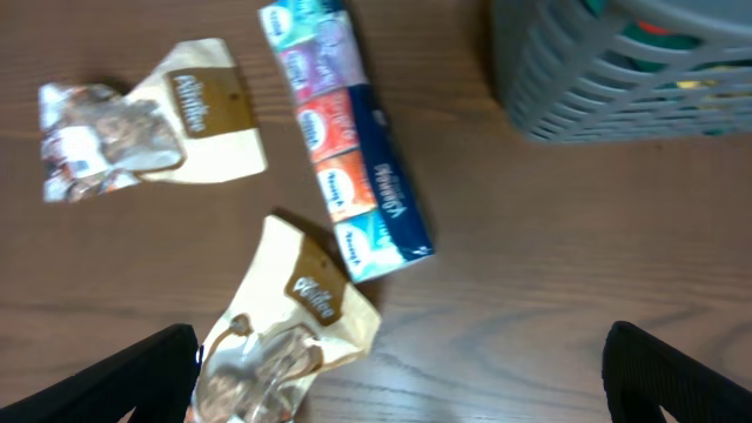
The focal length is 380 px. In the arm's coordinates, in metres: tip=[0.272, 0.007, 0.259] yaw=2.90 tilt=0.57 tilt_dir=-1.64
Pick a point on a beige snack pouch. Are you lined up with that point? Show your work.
Beige snack pouch: at (288, 341)
Spot straight below the gripper: (408, 278)
Gap right in the picture ≈ -0.106 m
Gap up in the picture ≈ -0.056 m
Picture right, in the arm's axes = (cos(yaw), sin(yaw)) = (cos(2.90), sin(2.90)) = (-0.971, 0.239)
Picture up, in the arm's axes = (-sin(yaw), cos(yaw)) = (-0.239, -0.971)
Move = gap right × picture right + gap up × picture up = -0.106 × (-0.971, 0.239) + (-0.056) × (-0.239, -0.971) = (0.116, 0.029) m
Goal = tip + move = (0.272, 0.007) + (0.116, 0.029) = (0.388, 0.036) m
Length of the move = √(0.116² + 0.029²) = 0.120 m
Lined up (within 0.02 m)? 0.120 ≥ 0.02, so no
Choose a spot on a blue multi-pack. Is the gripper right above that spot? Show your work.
Blue multi-pack: at (354, 153)
Spot straight below the gripper: (408, 278)
Gap right in the picture ≈ -0.044 m
Gap up in the picture ≈ 0.106 m
Picture right, in the arm's axes = (cos(yaw), sin(yaw)) = (cos(2.90), sin(2.90)) = (-0.971, 0.239)
Picture up, in the arm's axes = (-sin(yaw), cos(yaw)) = (-0.239, -0.971)
Move = gap right × picture right + gap up × picture up = -0.044 × (-0.971, 0.239) + 0.106 × (-0.239, -0.971) = (0.017, -0.113) m
Goal = tip + move = (0.272, 0.007) + (0.017, -0.113) = (0.289, -0.106) m
Length of the move = √(0.017² + (-0.113)²) = 0.114 m
Lined up (within 0.02 m)? 0.114 ≥ 0.02, so no
